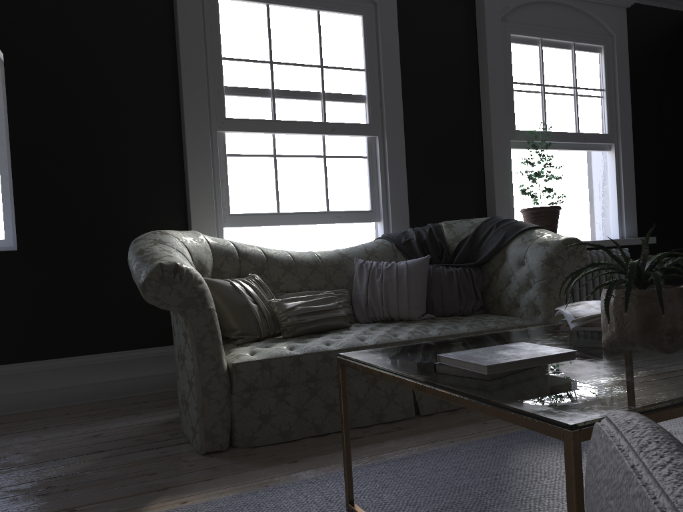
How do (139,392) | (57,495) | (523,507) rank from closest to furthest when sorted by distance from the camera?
(523,507), (57,495), (139,392)

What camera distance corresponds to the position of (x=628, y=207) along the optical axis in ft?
20.2

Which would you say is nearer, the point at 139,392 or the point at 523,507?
the point at 523,507

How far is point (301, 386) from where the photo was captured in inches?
120

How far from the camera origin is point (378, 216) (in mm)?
5033

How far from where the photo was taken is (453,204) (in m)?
5.42

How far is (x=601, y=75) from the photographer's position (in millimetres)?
6089

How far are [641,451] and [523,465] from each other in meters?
2.32

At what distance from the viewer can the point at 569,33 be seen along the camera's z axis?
5881mm

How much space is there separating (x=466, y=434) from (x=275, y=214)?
2425 millimetres

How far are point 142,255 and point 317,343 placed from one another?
102 centimetres

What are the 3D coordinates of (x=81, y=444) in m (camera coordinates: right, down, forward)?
(-1.38, 0.94, 3.13)

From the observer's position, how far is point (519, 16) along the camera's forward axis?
5636 mm

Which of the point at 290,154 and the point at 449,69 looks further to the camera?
the point at 449,69

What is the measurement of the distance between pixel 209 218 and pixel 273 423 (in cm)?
192

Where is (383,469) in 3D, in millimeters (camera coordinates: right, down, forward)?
(178, 847, 2489)

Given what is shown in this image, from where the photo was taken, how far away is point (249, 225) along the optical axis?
180 inches

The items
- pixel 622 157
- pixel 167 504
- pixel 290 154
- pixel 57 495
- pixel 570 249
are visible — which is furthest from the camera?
pixel 622 157

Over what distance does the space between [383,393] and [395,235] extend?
5.29 feet

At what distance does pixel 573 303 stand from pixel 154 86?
3.36 meters

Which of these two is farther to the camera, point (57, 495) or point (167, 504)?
point (57, 495)

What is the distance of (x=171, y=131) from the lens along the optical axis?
4.38 m

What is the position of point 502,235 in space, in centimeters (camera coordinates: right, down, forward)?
(113, -23, 414)
